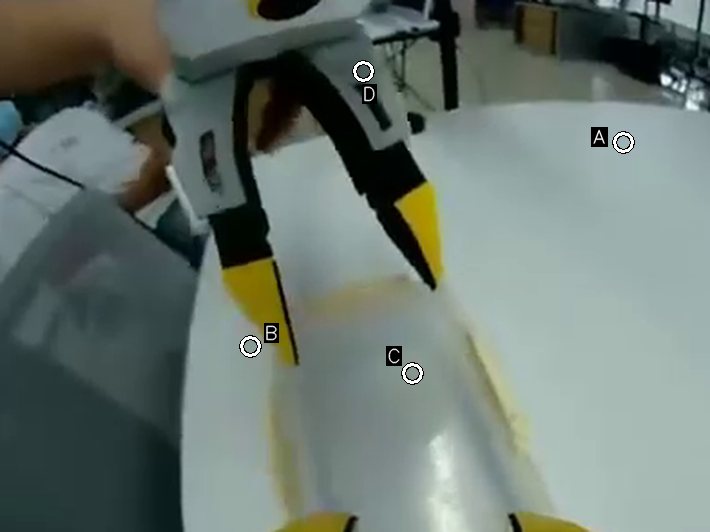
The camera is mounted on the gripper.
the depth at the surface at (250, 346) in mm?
About 310 mm.

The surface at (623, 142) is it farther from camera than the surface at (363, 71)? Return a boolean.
True

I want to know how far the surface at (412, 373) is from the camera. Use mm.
About 259 mm.

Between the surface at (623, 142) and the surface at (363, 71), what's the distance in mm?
About 528 mm.

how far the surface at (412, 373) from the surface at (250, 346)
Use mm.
About 139 mm.

